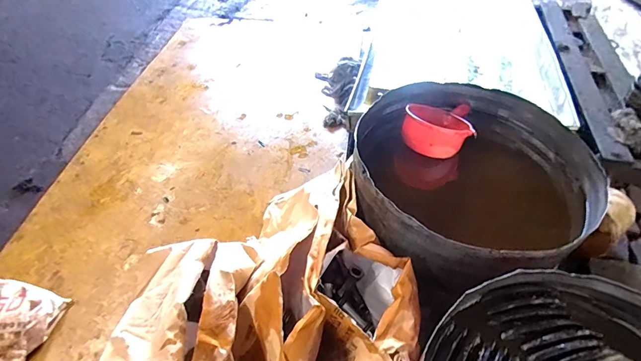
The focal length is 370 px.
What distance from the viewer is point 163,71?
163.3 centimetres

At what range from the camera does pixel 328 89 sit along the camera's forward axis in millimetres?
1512

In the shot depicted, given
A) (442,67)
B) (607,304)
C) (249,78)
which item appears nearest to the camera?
(607,304)

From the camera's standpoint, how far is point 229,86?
1.592 m

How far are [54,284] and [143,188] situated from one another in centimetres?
36.6

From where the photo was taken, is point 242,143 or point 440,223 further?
point 242,143

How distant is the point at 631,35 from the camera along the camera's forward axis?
65.88 inches

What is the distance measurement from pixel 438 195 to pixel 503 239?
0.675ft

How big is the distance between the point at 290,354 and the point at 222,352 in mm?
169

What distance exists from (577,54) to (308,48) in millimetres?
1076

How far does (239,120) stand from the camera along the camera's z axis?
55.89 inches

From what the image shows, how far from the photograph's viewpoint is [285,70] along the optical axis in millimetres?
1627

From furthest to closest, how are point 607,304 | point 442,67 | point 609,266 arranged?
point 442,67, point 609,266, point 607,304

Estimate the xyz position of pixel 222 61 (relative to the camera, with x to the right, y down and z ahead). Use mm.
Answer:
(-444, -536, 1687)

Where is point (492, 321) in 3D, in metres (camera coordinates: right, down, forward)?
(0.298, 0.245, 0.647)

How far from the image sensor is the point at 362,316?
91.5 centimetres

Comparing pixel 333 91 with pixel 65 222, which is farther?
pixel 333 91

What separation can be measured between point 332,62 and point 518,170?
91.2 centimetres

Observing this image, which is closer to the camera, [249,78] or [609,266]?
[609,266]

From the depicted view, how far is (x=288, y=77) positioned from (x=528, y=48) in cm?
93.5

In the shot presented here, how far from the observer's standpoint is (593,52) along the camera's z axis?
1444 millimetres

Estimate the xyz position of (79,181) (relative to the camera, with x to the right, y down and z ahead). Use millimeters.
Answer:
(-827, 4, 1279)

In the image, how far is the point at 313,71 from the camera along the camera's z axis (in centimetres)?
159.1
